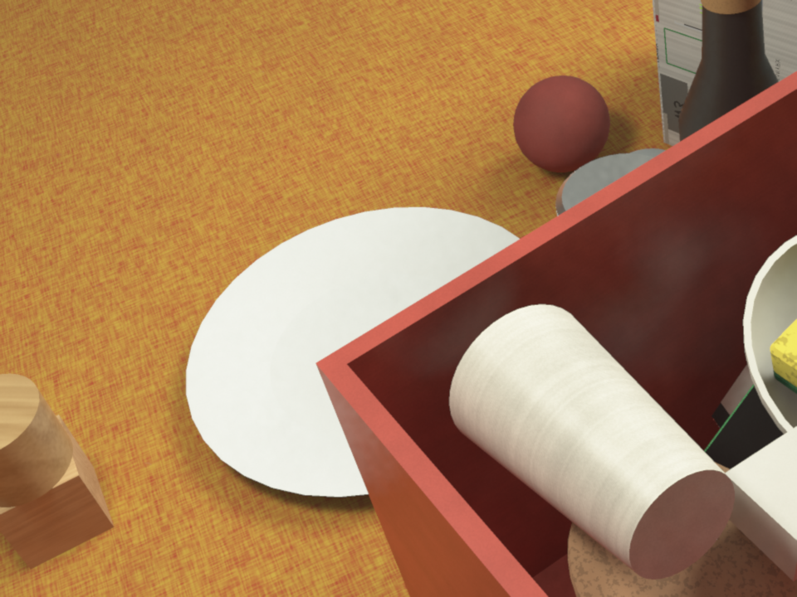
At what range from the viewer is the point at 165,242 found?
0.908 m

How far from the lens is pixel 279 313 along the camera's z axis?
2.677 ft

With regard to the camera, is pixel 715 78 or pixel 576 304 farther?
pixel 715 78

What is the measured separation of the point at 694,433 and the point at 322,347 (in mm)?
257

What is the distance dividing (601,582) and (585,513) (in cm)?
4.9

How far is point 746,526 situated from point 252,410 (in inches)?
14.78

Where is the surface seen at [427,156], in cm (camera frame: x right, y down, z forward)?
(2.2, -10.8, 91.2)

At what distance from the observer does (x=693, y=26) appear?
76.8cm

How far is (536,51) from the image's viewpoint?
0.977 metres

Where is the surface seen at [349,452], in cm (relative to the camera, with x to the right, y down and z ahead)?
(-2.9, 9.2, 71.6)

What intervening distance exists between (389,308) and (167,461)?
6.90 inches

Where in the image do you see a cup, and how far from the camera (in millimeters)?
(590, 440), 425 millimeters

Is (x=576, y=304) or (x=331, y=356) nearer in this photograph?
(x=331, y=356)

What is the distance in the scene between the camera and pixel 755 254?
0.584 m

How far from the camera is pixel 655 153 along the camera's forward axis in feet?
2.483

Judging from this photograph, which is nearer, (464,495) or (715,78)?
(464,495)

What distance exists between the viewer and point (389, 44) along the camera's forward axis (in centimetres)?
103.2

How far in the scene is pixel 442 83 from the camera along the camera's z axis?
0.974m
